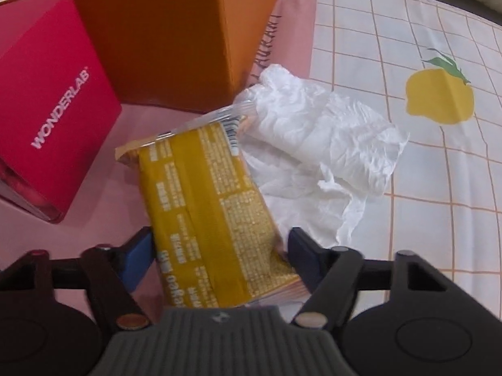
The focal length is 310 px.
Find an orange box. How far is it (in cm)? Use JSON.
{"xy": [176, 36], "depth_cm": 17.3}
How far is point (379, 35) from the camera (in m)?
0.271
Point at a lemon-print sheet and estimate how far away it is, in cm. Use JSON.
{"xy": [468, 200], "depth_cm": 16.6}
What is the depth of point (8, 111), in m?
0.133
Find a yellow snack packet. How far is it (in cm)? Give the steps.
Position in the image: (214, 231)
Opposite edges: (154, 235), (261, 195)
Size in the image = sqrt((261 - 154)**2 + (235 - 195)**2) = 114 px
Actual size ~ 5.4 cm
Distance = focal length * actual size / size in the image = 310 * 5.4 / 114 = 14.7 cm
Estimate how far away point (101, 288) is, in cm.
6.7
